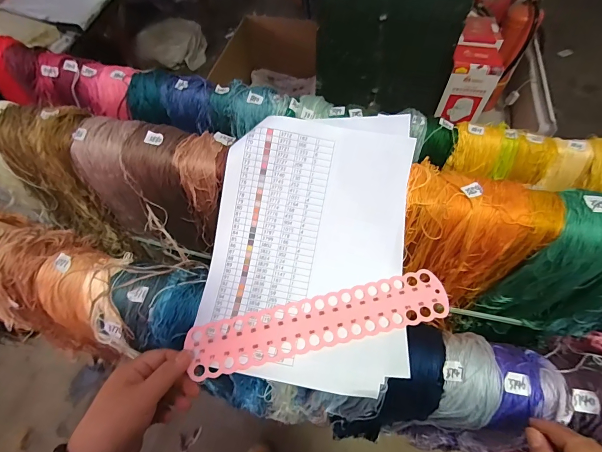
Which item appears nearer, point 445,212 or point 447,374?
point 447,374

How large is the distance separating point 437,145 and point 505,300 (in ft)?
0.89

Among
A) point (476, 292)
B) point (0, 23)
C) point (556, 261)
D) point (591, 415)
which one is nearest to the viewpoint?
point (591, 415)

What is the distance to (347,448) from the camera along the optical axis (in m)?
1.21

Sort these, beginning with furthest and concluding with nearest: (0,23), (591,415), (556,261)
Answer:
1. (0,23)
2. (556,261)
3. (591,415)

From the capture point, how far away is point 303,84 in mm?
1862

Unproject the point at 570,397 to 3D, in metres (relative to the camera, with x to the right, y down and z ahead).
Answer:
(0.275, 0.175, 0.344)

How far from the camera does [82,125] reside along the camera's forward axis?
1.519 feet

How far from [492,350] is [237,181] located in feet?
1.13

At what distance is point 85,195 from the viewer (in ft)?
1.68

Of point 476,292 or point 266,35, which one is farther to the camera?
point 266,35

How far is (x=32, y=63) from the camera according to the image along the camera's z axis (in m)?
0.64

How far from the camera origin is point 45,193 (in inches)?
21.08

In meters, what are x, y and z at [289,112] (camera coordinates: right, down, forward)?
(-0.021, -0.202, 0.598)

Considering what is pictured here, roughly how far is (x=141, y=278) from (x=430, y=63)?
38.07 inches

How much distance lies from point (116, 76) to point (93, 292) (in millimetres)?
434

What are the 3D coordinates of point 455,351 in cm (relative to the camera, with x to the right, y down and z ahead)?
(16.9, 13.7, 36.8)

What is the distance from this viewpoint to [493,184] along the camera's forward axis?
0.41 metres

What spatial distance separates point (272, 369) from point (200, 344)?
0.275ft

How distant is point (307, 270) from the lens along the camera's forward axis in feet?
1.32

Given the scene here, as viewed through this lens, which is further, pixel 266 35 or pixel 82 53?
pixel 266 35

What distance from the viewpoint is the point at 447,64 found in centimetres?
98.4

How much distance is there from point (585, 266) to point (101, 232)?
718 millimetres
